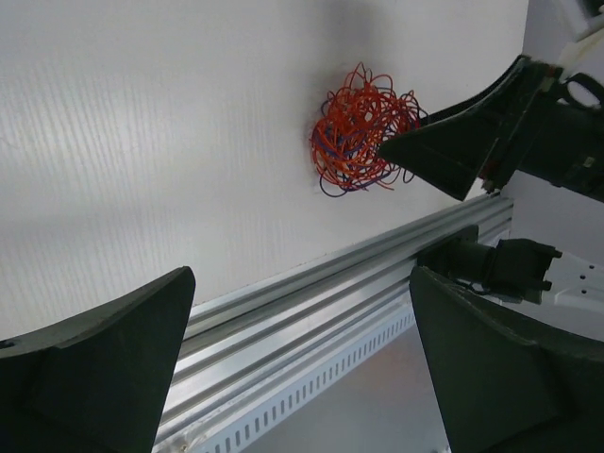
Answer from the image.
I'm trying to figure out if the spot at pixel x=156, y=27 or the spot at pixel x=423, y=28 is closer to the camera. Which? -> the spot at pixel x=156, y=27
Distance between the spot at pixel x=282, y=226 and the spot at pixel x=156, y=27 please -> approx. 0.183m
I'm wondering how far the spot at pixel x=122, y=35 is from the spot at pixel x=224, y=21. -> approx. 0.075m
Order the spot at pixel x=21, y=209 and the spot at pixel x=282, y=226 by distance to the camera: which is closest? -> the spot at pixel x=21, y=209
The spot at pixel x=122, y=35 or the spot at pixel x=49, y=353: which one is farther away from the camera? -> the spot at pixel x=122, y=35
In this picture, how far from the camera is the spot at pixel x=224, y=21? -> approx. 0.265m
